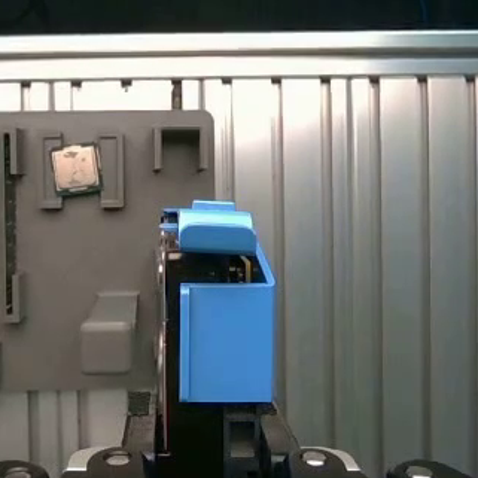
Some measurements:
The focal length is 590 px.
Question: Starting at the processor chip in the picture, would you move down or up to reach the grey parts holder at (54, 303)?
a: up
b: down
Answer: b: down

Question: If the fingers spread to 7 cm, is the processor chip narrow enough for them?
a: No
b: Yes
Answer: b: Yes

